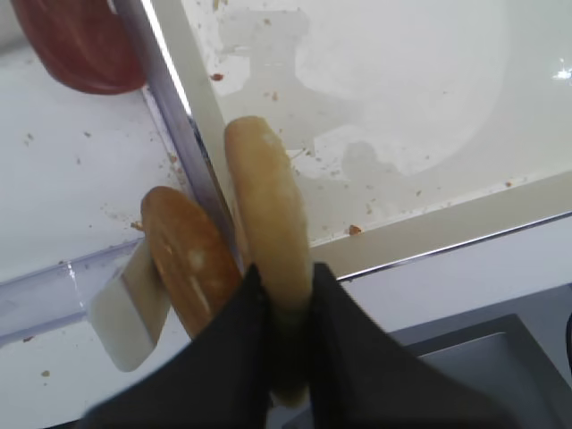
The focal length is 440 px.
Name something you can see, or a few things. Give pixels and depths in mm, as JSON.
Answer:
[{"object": "tray", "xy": [429, 224], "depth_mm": 227}, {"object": "white stopper block", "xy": [130, 312], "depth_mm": 192}]

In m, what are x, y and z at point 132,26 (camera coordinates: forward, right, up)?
(0.170, -0.060, 0.065)

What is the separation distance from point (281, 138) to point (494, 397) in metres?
0.386

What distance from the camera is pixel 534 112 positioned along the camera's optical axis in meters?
0.216

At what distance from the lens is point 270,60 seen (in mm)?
202

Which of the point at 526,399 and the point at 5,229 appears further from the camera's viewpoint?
the point at 526,399

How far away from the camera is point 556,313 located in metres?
0.456

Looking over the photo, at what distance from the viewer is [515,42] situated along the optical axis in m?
0.204

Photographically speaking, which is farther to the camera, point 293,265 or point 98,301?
point 98,301

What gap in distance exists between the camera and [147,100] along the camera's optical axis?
0.684ft

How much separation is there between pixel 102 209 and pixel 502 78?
208mm

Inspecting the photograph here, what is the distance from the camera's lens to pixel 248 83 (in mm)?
205

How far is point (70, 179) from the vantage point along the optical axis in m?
0.220

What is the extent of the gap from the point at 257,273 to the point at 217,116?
119mm

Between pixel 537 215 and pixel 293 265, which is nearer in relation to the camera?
pixel 293 265

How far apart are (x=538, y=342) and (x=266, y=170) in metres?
0.428

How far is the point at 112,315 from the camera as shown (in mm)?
184

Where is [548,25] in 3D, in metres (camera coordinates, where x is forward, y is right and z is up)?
(0.202, 0.119, 0.077)
